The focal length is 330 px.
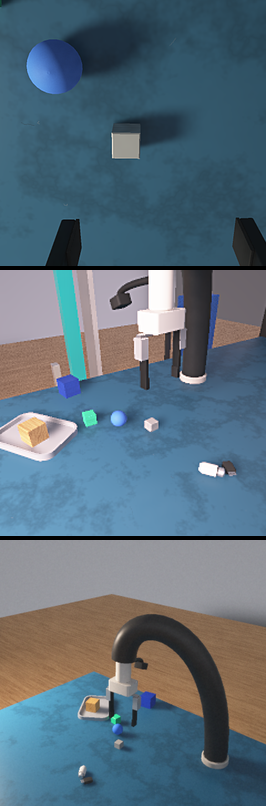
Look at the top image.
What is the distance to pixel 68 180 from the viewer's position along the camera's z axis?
0.31 metres

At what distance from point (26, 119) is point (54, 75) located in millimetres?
72

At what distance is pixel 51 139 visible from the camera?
0.29 meters

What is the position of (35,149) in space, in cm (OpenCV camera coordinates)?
(-8.6, 1.5, 29.5)

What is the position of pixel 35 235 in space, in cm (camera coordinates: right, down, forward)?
(-9.7, 10.3, 33.2)

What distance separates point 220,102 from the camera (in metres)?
0.28

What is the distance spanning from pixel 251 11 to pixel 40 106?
0.606 feet

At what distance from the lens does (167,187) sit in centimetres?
30.8

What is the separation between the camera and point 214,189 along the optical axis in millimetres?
308

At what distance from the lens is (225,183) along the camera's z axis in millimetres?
306

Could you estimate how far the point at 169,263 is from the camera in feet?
1.13

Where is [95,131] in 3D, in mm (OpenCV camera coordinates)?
(-33, -1, 288)

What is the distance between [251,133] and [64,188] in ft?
0.58

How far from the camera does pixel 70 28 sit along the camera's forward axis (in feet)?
0.84

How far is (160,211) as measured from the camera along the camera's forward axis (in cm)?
31.9
